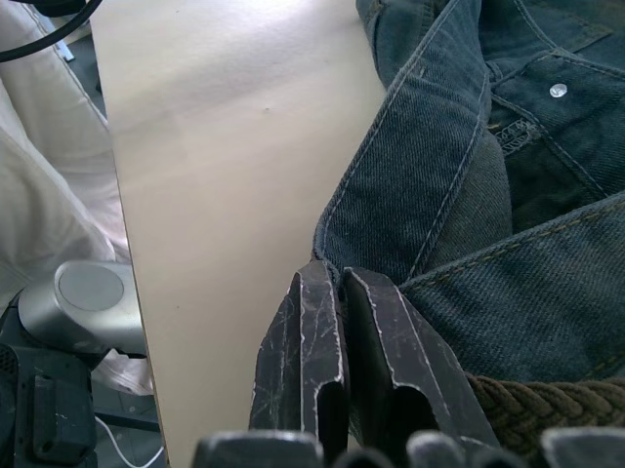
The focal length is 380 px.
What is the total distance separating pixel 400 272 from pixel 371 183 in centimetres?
3.0

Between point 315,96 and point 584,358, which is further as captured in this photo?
point 315,96

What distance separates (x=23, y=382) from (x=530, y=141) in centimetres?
35.3

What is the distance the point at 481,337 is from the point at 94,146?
0.772m

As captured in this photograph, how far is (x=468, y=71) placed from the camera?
0.517ft

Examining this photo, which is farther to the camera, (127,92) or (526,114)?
(127,92)

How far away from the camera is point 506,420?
73 mm

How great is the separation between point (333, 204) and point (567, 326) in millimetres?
71

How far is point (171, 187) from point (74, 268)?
6.94 inches

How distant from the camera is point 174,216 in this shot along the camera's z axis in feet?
0.744

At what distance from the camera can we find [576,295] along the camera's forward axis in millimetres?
97

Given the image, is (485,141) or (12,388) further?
(12,388)

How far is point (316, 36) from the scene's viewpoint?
0.321 metres

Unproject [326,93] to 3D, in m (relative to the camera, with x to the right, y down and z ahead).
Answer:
(0.009, -0.098, 0.273)

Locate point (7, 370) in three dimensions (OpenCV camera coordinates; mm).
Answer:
(-223, 102, 275)

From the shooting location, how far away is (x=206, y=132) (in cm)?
27.0

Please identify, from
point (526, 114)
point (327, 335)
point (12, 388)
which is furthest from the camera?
point (12, 388)

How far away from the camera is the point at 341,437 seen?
0.196 ft

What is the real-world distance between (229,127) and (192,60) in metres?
0.108

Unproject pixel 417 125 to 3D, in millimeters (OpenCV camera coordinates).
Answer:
(36, -37, 133)

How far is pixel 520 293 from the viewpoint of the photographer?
9.7 cm

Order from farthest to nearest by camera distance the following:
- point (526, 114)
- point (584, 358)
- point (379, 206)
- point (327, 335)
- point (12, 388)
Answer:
1. point (12, 388)
2. point (526, 114)
3. point (379, 206)
4. point (584, 358)
5. point (327, 335)

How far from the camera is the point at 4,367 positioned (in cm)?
27.7
